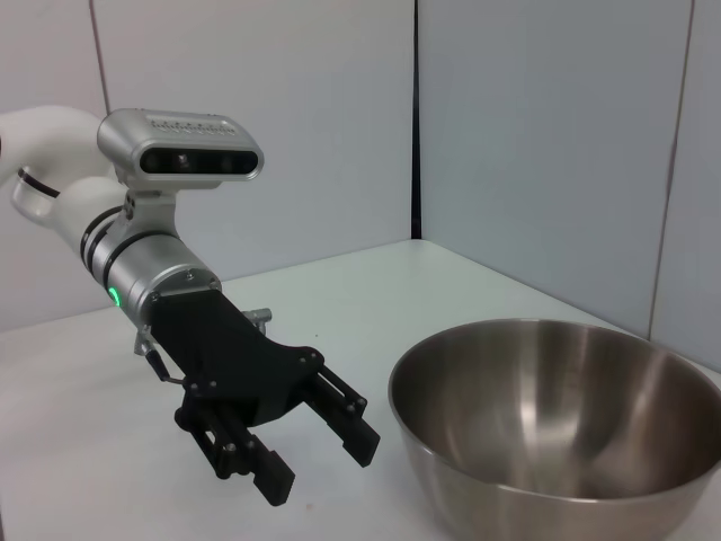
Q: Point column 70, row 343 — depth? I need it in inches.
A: 28.7
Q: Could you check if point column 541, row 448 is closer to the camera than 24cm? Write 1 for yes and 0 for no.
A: 0
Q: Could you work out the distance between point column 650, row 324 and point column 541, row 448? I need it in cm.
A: 24.7
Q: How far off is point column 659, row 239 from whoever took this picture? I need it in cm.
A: 66.8
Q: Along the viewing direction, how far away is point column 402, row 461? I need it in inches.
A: 21.0
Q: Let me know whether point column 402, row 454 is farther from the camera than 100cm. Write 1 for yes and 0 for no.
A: 0
